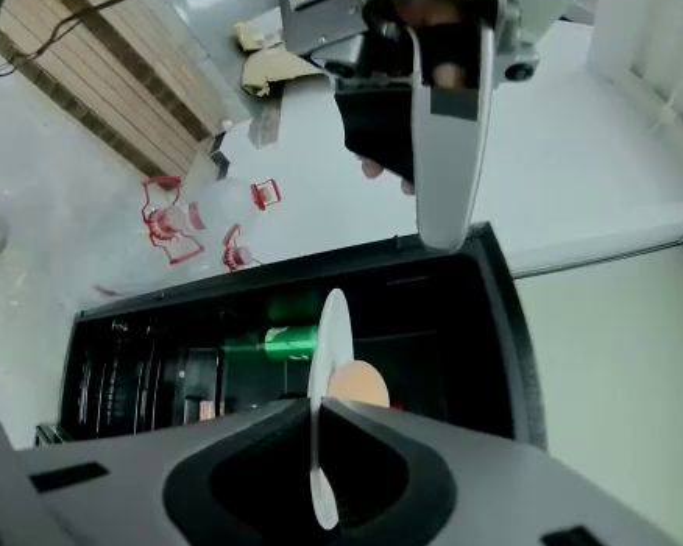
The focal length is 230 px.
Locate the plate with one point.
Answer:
(329,329)

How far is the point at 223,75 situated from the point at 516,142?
1.63 metres

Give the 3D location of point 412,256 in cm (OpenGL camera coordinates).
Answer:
(8.1, 1.9, -26.6)

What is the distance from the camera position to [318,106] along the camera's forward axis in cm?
135.8

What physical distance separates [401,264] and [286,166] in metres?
1.14

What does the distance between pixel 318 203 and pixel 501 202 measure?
2.395 feet

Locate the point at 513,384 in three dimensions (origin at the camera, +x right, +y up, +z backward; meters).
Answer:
(0.156, -0.098, -0.177)

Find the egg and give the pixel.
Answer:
[360, 382]

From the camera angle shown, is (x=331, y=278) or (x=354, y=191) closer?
(x=331, y=278)

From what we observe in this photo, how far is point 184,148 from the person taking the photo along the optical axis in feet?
3.46

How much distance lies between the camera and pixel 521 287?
2.606 feet

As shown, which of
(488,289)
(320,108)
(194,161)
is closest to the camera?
(488,289)

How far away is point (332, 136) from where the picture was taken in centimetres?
118.7

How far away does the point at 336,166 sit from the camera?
1.09 meters

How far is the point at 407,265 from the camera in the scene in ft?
0.89

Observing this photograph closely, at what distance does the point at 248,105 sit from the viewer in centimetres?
134.5

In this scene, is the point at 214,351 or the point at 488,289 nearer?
the point at 488,289

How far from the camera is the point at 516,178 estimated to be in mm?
797

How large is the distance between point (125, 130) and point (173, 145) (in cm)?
28.5

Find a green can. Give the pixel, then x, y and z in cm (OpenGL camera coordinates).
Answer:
(287, 342), at (-9.9, -12.9, -41.8)
